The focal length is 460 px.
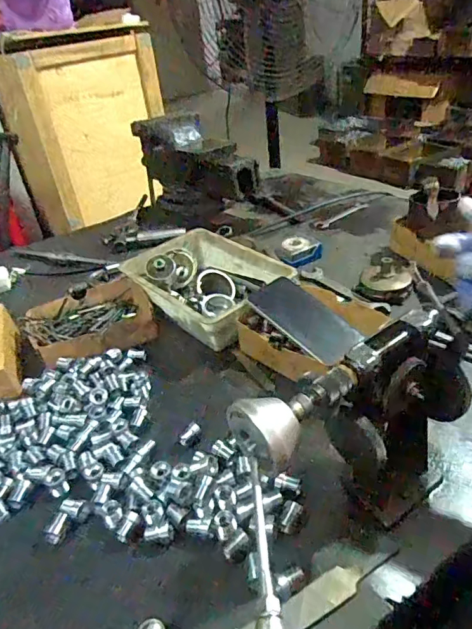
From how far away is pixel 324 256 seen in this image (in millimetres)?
840

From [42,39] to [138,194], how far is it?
29.30 inches

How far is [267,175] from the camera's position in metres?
1.292

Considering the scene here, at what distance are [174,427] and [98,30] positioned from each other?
6.706 ft

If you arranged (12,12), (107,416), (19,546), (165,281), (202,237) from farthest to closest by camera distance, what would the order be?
(12,12)
(202,237)
(165,281)
(107,416)
(19,546)

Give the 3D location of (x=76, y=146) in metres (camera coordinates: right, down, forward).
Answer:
(-0.717, -0.757, 2.076)

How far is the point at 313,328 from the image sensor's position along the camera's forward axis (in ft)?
2.071

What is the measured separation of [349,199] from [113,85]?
1.535 metres

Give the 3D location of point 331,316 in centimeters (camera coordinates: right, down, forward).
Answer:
(12.8, 0.2, 61.9)

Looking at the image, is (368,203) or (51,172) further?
(51,172)

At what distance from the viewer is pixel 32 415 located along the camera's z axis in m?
0.563

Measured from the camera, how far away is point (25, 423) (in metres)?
0.556

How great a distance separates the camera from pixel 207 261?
2.766 ft

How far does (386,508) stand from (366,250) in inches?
20.63

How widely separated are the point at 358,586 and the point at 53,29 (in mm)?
2253

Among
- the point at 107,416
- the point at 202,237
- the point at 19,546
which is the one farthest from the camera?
the point at 202,237

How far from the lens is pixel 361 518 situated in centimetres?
42.2

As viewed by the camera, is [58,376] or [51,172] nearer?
[58,376]

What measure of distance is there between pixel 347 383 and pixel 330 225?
68.1 centimetres

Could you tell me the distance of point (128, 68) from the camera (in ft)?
6.866

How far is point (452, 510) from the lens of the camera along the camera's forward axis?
42.1 cm

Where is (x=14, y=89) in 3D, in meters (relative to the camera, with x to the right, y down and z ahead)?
(-0.891, -0.904, 1.856)
